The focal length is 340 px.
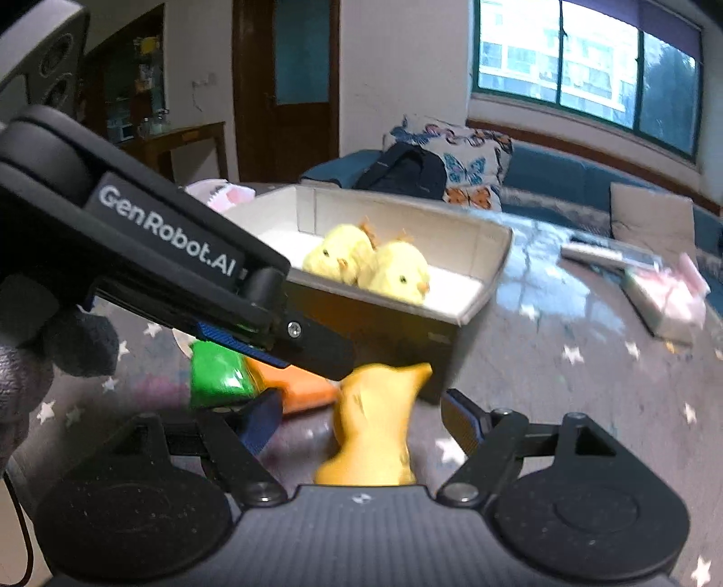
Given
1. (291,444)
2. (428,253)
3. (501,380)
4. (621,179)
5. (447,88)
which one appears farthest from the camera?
(447,88)

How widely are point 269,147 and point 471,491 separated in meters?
2.73

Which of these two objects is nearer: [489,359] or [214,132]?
[489,359]

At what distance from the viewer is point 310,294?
21.1cm

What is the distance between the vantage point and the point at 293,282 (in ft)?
0.69

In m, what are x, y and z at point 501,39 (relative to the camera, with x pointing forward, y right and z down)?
(1.661, 1.002, -1.966)

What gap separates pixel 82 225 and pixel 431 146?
1670 mm

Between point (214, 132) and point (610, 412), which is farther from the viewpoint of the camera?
point (214, 132)

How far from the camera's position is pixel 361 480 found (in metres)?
0.13

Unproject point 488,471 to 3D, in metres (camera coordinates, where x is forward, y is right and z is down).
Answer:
(0.063, 0.027, 0.034)

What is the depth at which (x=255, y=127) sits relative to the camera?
2.15 metres

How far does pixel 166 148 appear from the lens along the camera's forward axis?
5.578 ft

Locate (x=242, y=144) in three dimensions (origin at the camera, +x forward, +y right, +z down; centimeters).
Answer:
(213.9, -88.2, -123.4)

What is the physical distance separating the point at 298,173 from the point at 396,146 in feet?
3.94

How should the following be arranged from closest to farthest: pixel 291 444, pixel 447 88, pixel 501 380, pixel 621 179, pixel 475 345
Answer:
pixel 291 444 < pixel 501 380 < pixel 475 345 < pixel 621 179 < pixel 447 88

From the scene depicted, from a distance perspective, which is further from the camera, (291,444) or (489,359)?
(489,359)

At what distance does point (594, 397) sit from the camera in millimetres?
213

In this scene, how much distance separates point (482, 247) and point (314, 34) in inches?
94.56

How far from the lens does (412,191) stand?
1.33 m

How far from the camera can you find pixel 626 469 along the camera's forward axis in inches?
1.96

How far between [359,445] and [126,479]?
0.341 feet

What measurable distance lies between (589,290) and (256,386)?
38.2cm

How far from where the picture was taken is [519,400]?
217mm
